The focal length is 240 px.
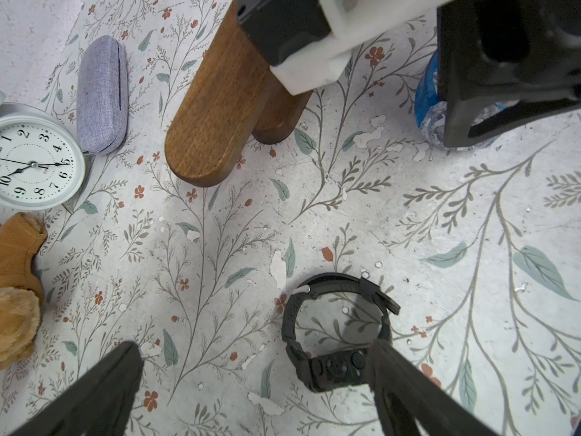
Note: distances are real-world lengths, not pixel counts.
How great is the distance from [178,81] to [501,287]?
1.115 feet

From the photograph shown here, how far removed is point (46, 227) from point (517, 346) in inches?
19.89

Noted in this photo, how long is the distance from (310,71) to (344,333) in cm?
16.3

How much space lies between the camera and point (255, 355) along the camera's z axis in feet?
0.659

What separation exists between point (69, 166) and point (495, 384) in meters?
0.427

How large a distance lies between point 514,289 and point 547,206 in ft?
0.164

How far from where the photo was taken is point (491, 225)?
0.173 metres

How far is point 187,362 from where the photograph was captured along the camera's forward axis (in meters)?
0.217

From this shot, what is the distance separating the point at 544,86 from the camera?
7.9 cm

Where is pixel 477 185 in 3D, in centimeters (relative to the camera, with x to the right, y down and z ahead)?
(12.1, -2.0, 17.9)

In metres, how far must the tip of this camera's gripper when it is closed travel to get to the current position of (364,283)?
0.089

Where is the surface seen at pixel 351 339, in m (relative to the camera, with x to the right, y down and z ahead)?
(0.042, 0.082, 0.184)

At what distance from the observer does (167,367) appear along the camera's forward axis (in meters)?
0.221

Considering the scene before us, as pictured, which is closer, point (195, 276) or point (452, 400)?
point (452, 400)

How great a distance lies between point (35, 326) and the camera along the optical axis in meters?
0.203

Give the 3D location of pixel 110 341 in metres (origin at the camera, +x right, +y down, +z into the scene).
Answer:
(-0.198, 0.127, 0.246)

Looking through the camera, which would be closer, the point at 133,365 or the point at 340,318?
the point at 133,365

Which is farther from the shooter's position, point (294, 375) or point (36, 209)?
point (36, 209)

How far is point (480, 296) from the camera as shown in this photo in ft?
0.556

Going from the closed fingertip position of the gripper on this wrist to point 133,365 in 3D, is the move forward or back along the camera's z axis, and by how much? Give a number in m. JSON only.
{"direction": "back", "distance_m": 0.018}

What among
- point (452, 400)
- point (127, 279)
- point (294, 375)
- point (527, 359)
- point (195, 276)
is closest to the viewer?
point (452, 400)

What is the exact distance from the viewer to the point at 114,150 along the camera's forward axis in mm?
288

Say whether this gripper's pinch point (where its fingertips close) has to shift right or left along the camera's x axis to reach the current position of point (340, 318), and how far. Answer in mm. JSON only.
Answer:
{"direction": "right", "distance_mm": 48}

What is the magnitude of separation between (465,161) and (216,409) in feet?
0.862

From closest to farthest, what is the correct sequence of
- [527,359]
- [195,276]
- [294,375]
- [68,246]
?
[527,359], [294,375], [195,276], [68,246]

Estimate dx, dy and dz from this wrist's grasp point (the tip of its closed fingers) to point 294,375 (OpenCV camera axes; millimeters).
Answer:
(14, 64, 96)

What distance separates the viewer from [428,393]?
0.251ft
